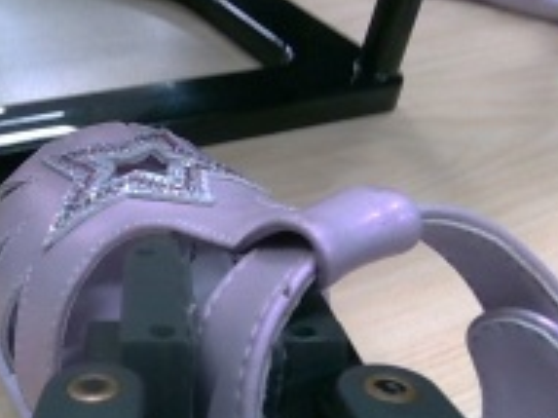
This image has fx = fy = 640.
I need the depth offset of pixel column 276, row 65 relative to pixel column 179, row 334, please. Use centimeters.
=> 19.0
How much farther off is pixel column 130, row 21 than pixel column 65, row 293? Use centimeters.
=> 20.7
Report the point-to-point distance between pixel column 276, row 65 and pixel column 413, row 39. Use centimeters.
=> 11.1
Pixel column 463, row 138 — depth? Use centimeters.
=> 27.3
Which has the larger distance to the camera, pixel column 413, row 39 or pixel column 18, row 24?
=> pixel column 413, row 39
What is the Euclidean distance between pixel column 65, row 293 and pixel column 179, row 334? Use centimeters.
=> 3.3
